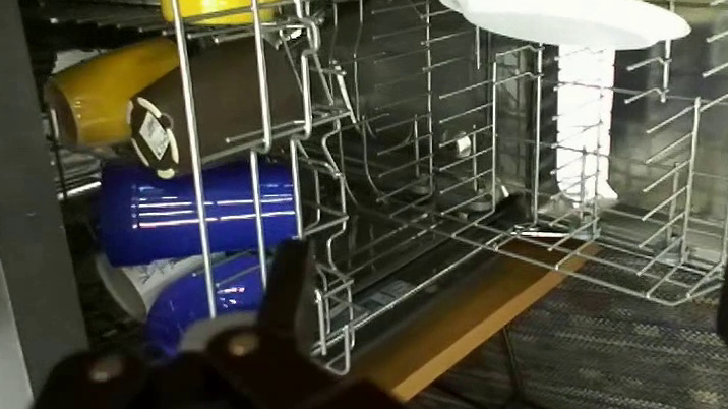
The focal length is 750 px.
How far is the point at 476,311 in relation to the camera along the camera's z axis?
86.2 cm

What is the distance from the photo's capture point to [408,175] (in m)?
1.052

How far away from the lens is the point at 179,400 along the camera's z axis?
0.110 meters

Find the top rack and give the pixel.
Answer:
(186, 67)

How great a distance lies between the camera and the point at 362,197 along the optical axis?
1034 mm

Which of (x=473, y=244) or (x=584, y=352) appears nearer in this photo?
(x=473, y=244)

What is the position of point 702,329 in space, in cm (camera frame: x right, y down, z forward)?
(45.8, 16.9, 100.2)

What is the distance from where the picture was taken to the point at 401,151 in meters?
1.052

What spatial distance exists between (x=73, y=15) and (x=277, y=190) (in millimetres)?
272

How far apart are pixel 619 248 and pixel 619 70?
0.695 feet

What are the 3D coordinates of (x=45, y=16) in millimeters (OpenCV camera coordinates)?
(-292, -173, 691)

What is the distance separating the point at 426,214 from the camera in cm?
98.7

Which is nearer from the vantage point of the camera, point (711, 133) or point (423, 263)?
point (711, 133)

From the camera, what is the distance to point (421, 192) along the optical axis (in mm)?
1030

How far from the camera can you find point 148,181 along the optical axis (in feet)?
1.813

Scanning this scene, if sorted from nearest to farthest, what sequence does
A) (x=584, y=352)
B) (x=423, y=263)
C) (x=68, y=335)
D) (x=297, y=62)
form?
(x=68, y=335) < (x=297, y=62) < (x=423, y=263) < (x=584, y=352)

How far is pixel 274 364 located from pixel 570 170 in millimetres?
836

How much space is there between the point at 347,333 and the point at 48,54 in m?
0.384
